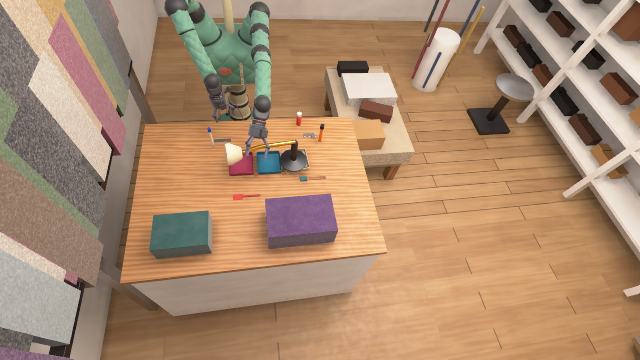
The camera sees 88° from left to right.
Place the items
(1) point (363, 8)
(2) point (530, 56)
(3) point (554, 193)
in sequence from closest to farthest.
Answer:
(3) point (554, 193) < (2) point (530, 56) < (1) point (363, 8)

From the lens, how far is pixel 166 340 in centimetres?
206.0

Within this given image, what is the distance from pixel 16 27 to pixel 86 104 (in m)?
0.41

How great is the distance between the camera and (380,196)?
9.240 ft

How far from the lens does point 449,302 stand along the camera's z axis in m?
2.39

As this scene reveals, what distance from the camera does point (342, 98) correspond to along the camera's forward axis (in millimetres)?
2765

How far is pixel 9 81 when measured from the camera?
93.7 cm

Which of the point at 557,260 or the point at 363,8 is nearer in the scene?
the point at 557,260

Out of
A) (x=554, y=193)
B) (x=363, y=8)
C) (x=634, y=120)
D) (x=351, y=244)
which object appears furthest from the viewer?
(x=363, y=8)

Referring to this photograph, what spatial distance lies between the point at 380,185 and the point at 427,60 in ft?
4.78

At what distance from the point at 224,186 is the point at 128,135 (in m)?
1.45

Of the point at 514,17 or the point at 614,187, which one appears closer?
the point at 614,187

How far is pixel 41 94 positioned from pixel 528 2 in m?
4.21

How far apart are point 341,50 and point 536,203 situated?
2572 mm

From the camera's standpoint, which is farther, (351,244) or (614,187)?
(614,187)

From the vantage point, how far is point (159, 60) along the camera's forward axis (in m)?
3.41

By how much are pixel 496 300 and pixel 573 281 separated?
71.0 cm

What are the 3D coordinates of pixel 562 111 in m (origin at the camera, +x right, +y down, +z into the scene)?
(2.271, -0.641, 3.088)

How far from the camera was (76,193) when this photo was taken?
1.24 metres

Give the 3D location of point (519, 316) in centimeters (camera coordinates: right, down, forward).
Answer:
(144.8, 99.1, 239.4)

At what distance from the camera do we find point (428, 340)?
7.332ft

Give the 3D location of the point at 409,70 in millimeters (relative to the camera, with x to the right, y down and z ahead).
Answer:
(1028, -1258, 3788)

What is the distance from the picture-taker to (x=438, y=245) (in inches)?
103.47
